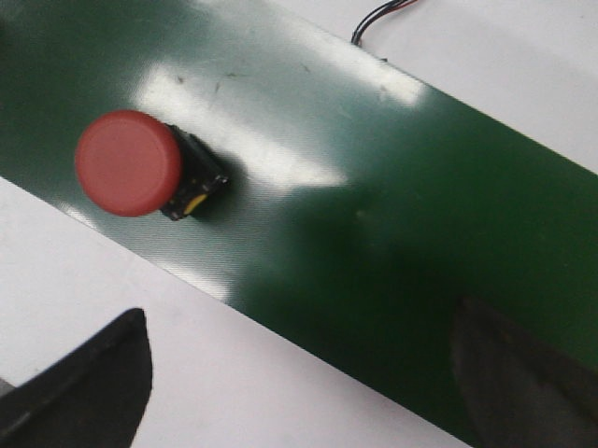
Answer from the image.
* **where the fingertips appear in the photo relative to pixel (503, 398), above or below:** above
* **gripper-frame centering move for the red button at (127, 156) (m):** 0.064 left / 0.032 up
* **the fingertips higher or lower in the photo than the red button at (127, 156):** lower
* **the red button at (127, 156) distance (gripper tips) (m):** 0.096
